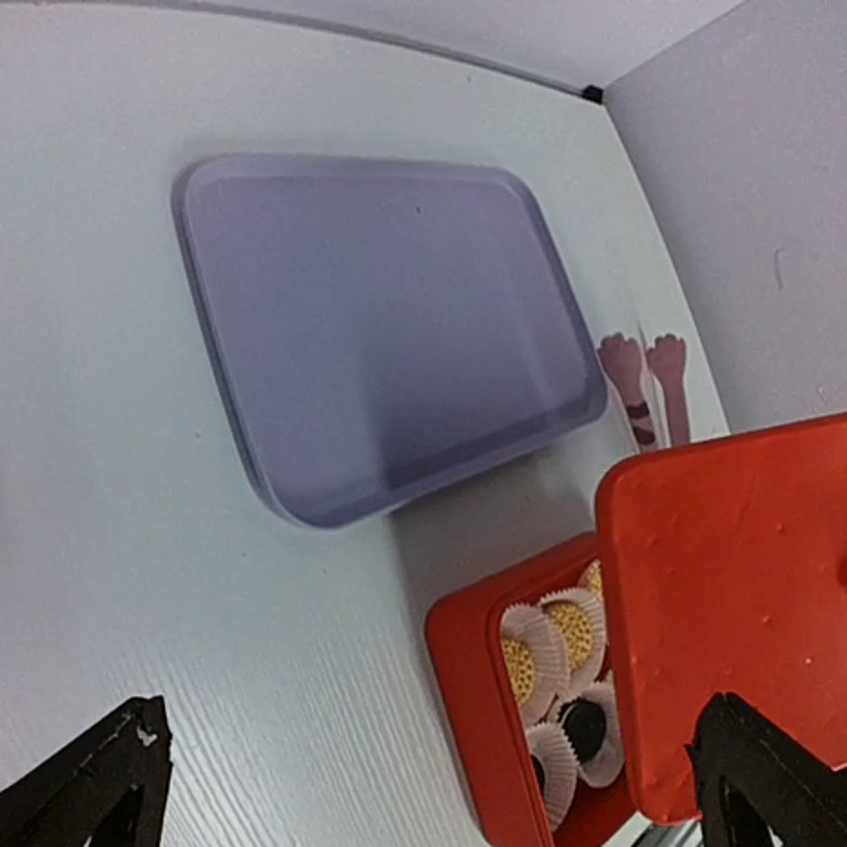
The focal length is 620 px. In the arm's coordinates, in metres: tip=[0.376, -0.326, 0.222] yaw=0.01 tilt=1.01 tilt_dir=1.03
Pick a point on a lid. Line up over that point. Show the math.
Lid: at (742, 545)
Spot straight below the gripper: (136, 666)
Error right in the image ≈ 0.207 m
Error up in the image ≈ 0.056 m
Image right, in the arm's axes = (cos(yaw), sin(yaw)) = (cos(0.01), sin(0.01)) = (1.000, 0.010)
Image up, in the arm's axes = (-sin(yaw), cos(yaw)) = (-0.010, 1.000)
Move = error right × image right + error up × image up = 0.207 × (1.000, 0.010) + 0.056 × (-0.010, 1.000) = (0.206, 0.058) m
New position = tip + move = (0.376, -0.326) + (0.206, 0.058) = (0.582, -0.268) m
Distance to move = √(0.206² + 0.058²) = 0.214 m
Lined up before the move (within 0.02 m)? 0.214 ≥ 0.02, so no
